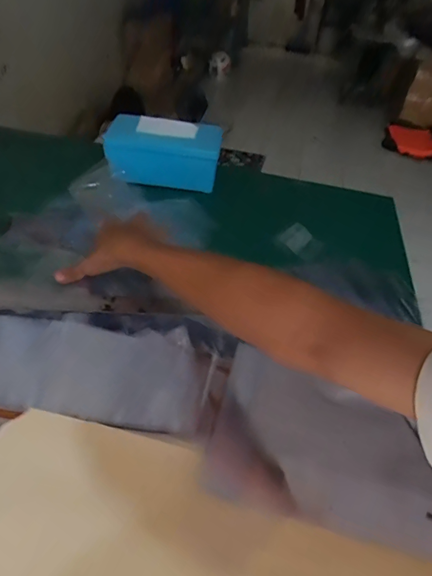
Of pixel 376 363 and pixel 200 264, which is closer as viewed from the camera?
pixel 376 363

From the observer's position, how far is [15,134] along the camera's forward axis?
88.0 centimetres

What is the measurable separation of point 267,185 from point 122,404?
635mm

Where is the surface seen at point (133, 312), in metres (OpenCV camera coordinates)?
(-0.107, 0.031, 0.507)

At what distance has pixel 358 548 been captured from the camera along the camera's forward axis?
36.1 cm

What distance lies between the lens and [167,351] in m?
0.470

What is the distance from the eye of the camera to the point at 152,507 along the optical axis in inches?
13.72

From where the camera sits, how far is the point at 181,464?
1.230 ft

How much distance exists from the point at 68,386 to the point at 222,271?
0.214m

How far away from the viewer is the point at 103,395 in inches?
17.01

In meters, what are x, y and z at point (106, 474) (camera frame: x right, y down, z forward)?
(-0.098, 0.167, 0.352)

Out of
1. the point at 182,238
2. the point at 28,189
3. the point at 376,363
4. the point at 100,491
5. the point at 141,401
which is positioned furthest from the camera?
the point at 28,189

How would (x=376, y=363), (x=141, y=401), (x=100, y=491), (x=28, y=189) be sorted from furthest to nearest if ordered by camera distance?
(x=28, y=189), (x=141, y=401), (x=100, y=491), (x=376, y=363)

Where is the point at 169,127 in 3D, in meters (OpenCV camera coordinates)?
(-0.096, -0.332, 0.810)

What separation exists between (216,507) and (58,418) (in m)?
0.167

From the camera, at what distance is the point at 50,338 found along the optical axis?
1.516 ft

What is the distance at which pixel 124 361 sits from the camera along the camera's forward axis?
0.453 meters

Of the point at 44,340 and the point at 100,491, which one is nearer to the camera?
the point at 100,491

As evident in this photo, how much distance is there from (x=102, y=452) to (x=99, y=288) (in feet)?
0.798

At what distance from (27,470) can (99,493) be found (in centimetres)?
6.5

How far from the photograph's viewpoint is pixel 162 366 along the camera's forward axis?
45.3 cm

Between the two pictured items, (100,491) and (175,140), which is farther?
(175,140)

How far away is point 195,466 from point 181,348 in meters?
0.155
